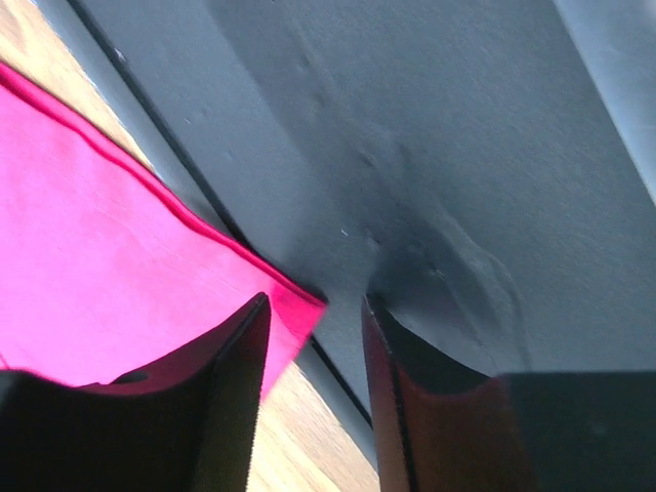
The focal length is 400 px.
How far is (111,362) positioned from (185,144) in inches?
4.85

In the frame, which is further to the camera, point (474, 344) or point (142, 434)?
point (474, 344)

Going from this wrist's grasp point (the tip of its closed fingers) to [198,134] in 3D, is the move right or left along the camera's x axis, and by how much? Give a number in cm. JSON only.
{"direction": "left", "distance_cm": 4.2}

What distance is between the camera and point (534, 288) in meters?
0.132

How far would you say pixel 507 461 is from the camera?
0.108 feet

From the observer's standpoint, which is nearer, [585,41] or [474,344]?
[585,41]

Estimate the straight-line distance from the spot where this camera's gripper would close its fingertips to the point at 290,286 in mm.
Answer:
13

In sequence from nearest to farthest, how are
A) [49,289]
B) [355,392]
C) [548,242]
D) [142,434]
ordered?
1. [142,434]
2. [548,242]
3. [355,392]
4. [49,289]

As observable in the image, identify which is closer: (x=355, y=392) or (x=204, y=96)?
(x=204, y=96)

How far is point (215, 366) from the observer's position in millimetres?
82

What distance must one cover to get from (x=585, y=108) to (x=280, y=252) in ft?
0.354

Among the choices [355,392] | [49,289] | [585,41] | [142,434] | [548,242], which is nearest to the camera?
[142,434]

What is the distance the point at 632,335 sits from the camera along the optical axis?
5.10 inches

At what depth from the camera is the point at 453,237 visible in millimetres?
133

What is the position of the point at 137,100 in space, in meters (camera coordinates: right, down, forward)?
(-0.071, -0.055, 0.146)

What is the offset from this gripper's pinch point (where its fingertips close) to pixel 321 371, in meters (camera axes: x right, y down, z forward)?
(0.002, 0.032, 0.019)

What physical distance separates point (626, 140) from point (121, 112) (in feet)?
0.550

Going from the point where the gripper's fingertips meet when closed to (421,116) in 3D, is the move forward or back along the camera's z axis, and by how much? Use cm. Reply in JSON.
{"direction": "back", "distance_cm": 2.6}

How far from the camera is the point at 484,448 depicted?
38 millimetres

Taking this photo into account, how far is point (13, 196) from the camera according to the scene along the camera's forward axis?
0.177 meters

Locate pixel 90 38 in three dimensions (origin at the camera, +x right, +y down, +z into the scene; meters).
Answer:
(-0.086, -0.076, 0.142)

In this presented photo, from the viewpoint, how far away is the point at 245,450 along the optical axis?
0.105 metres

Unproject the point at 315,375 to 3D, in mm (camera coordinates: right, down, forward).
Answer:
(-7, 53, 170)

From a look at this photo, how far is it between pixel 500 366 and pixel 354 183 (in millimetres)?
85

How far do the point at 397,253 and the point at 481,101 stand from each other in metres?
0.055

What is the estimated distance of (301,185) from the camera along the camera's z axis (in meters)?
0.141
